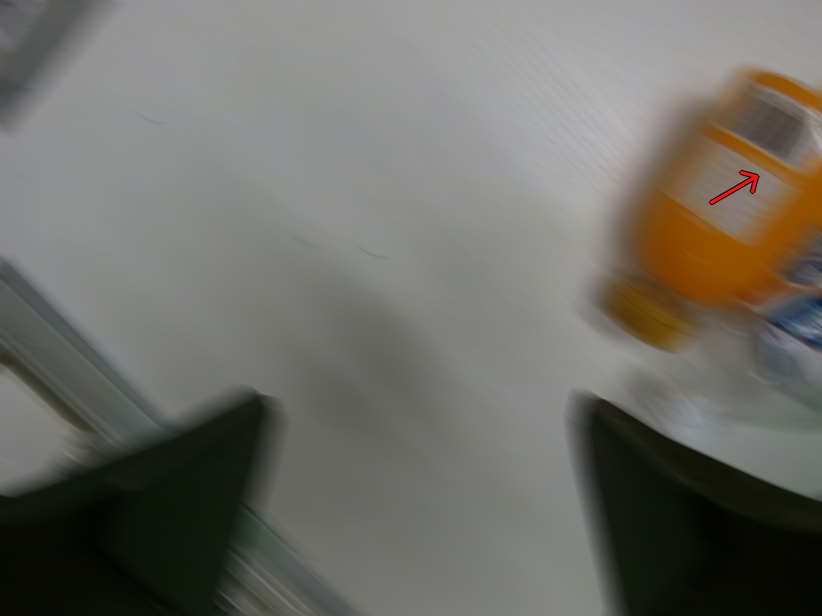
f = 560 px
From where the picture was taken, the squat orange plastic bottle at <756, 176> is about 0.21 m away.
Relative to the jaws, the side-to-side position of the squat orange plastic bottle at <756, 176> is 0.13 m right.
